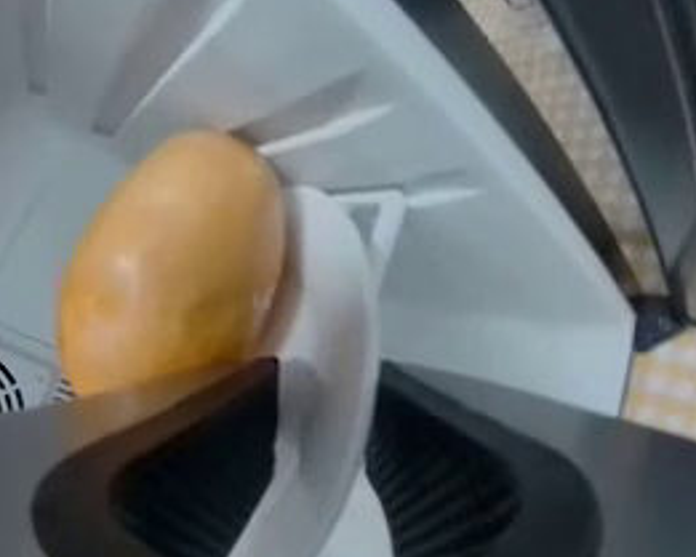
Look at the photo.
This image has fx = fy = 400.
<question>Tell me how far into the scene the point at (374, 414) sits, measured from the camera. Use inches.</question>
<answer>Around 4.4 inches.</answer>
<question>Work out how far the point at (198, 9) is from the camera's viewpoint. Use inches.</question>
<answer>Around 2.9 inches.</answer>
<question>How far into the scene is the plate at (332, 275), counting from the camera? Use inches.</question>
<answer>Around 5.0 inches.</answer>
<question>What distance is there between the point at (142, 227) and the plate at (332, 275)? Use inches.</question>
<answer>Around 2.3 inches.</answer>
<question>Estimate depth: the point at (142, 227). Use inches.</question>
<answer>Around 4.2 inches.</answer>
<question>Find the depth of the point at (233, 233). Use inches.</question>
<answer>Around 4.6 inches.</answer>
